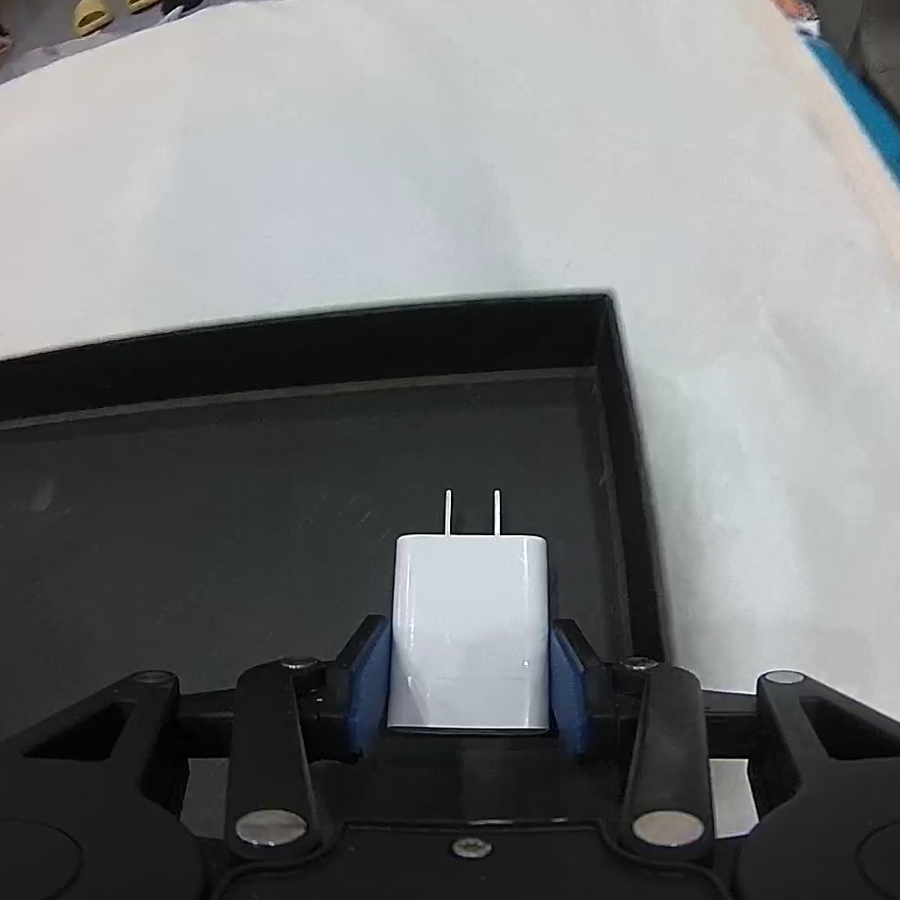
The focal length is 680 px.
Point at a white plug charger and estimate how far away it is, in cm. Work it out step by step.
Location: (469, 599)
Opposite edges: (467, 729), (471, 535)
Size in the image = sqrt((471 - 467)^2 + (729 - 535)^2) = 194 px
Actual size ≈ 3.8 cm
Distance = focal length * actual size / size in the image = 680 * 3.8 / 194 = 13.3 cm
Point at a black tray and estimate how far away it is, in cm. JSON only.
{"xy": [15, 533], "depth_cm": 19.0}
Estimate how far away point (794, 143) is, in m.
0.24
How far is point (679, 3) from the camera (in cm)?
30.4
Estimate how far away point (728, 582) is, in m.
0.17
